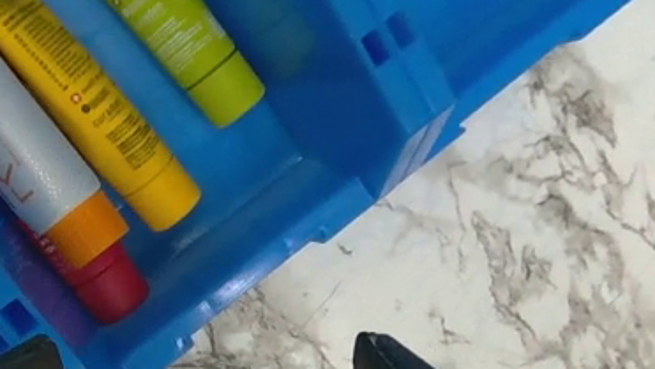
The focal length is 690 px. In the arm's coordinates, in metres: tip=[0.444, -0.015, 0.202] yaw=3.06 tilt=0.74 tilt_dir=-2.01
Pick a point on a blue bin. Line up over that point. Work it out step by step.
Blue bin: at (445, 22)
Spot straight below the gripper: (109, 242)
Gap right in the picture ≈ 0.173 m
Gap up in the picture ≈ 0.098 m
Picture right, in the arm's axes = (cos(yaw), sin(yaw)) = (cos(3.06), sin(3.06)) = (-0.997, 0.082)
Picture up, in the arm's axes = (-sin(yaw), cos(yaw)) = (-0.082, -0.997)
Move = gap right · picture right + gap up · picture up = 0.173 · (-0.997, 0.082) + 0.098 · (-0.082, -0.997) = (-0.181, -0.084) m
Goal = tip + move = (0.444, -0.015) + (-0.181, -0.084) = (0.263, -0.099) m
Distance to move = √((-0.181)² + (-0.084)²) = 0.200 m
Lined up before moving (within 0.02 m)? 0.200 ≥ 0.02, so no
